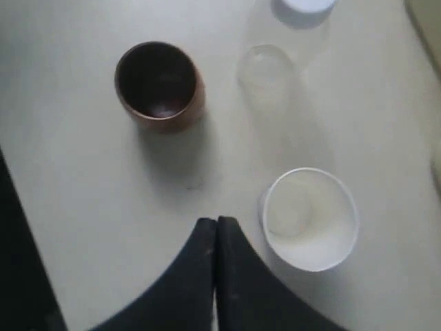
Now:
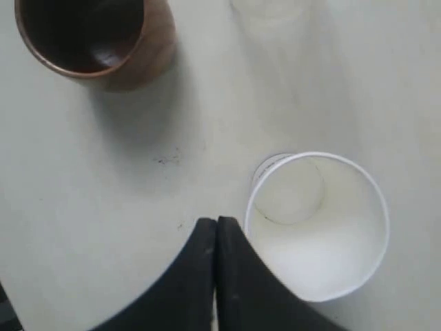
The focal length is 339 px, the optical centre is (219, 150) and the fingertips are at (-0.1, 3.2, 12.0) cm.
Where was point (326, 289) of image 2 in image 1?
[317, 266]
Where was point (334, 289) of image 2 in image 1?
[323, 266]
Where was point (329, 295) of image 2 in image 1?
[319, 268]
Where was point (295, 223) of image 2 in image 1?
[292, 236]
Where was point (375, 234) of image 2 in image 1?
[348, 228]
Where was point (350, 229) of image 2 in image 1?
[331, 230]
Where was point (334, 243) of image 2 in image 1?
[321, 242]
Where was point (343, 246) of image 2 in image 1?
[327, 242]
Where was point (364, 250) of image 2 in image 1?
[342, 240]
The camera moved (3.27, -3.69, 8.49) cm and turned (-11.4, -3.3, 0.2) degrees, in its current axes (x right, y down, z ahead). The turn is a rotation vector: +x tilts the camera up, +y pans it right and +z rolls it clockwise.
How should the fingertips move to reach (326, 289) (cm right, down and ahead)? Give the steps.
Match in image 1: (317, 266)
Lens distortion: small
With the camera's turn undone = (317, 266) rotated by (11.4, 3.3, -0.2) degrees = (334, 196)
Shift in y = 196 - 289 = -93 px
Pixels from centre = 196 - 150 = 46 px
Depth = (focal length * move down - pixels from centre * move ahead) / shift = (339 * (-3.69) - 46 * 8.49) / (-93) = (-1250.91 - 390.54) / (-93) = -1641.45 / (-93) = 17.7 cm
Right of the camera = (x - centre x) * depth / focal length = (326 - 219) * 17.7 / 339 = 5.6 cm
Down from the camera = (y - centre y) * depth / focal length = (289 - 150) * 17.7 / 339 = 7.3 cm
Offset = (right, down, depth) - fingertips = (5.6, 7.3, 17.7) - (-0.1, 3.2, 12.0) = (5.7, 4.1, 5.7) cm
Between the fingers? no
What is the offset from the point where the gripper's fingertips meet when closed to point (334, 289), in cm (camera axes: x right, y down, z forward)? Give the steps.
Match in image 1: (323, 266)
Lens distortion: small
With the camera's turn undone = (323, 266) rotated by (11.4, 3.3, -0.2) degrees = (340, 196)
Shift in y = 196 - 289 = -93 px
Pixels from centre = 196 - 150 = 46 px
Depth = (focal length * move down - pixels from centre * move ahead) / shift = (339 * (-3.69) - 46 * 8.49) / (-93) = (-1250.91 - 390.54) / (-93) = -1641.45 / (-93) = 17.7 cm
Right of the camera = (x - centre x) * depth / focal length = (334 - 219) * 17.7 / 339 = 6.0 cm
Down from the camera = (y - centre y) * depth / focal length = (289 - 150) * 17.7 / 339 = 7.3 cm
Offset = (right, down, depth) - fingertips = (6.0, 7.3, 17.7) - (-0.1, 3.2, 12.0) = (6.1, 4.1, 5.7) cm
Between the fingers? no
